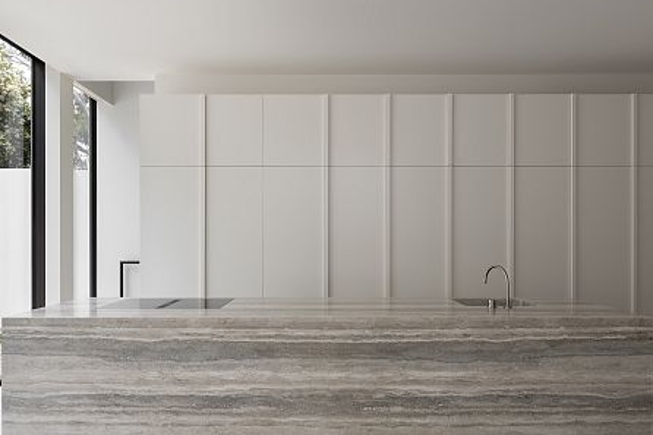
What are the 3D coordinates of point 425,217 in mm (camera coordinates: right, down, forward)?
(822, 1, 6292)

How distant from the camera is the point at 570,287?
6.28 metres

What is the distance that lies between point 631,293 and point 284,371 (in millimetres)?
3860

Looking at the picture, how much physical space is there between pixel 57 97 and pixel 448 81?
3.39 metres

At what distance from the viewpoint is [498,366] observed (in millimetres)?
3525

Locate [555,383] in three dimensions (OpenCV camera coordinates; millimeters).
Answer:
(1075, 776, 3518)

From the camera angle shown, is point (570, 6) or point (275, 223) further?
point (275, 223)

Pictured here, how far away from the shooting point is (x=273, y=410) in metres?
3.52

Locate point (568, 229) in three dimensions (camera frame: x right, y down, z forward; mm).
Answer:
(2020, 99, 6302)

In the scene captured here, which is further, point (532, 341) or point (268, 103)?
point (268, 103)

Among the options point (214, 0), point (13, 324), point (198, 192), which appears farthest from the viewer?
point (198, 192)

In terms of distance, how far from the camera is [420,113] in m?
6.30

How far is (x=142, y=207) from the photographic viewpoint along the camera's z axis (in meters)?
6.26

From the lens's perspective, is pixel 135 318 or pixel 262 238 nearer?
pixel 135 318

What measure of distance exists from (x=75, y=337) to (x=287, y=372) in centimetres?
101

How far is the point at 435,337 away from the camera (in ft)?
11.6

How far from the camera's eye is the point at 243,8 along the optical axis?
4.92m

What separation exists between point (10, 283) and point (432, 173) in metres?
3.45

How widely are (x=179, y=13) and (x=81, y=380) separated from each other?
2614mm

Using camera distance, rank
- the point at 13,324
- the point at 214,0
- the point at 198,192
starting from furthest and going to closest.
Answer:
the point at 198,192 → the point at 214,0 → the point at 13,324

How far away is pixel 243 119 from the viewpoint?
6.29 m

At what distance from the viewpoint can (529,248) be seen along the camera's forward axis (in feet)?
20.7

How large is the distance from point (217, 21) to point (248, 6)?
0.40m
